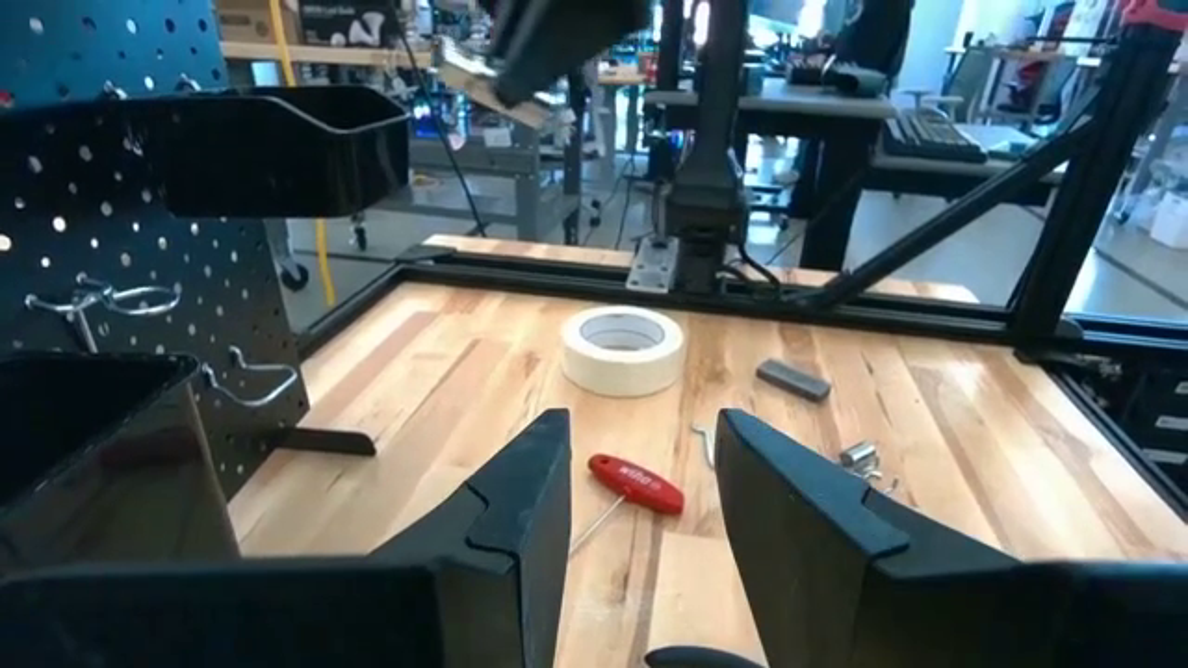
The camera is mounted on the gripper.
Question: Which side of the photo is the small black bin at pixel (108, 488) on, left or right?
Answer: left

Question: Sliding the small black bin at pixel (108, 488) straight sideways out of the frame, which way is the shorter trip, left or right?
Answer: left

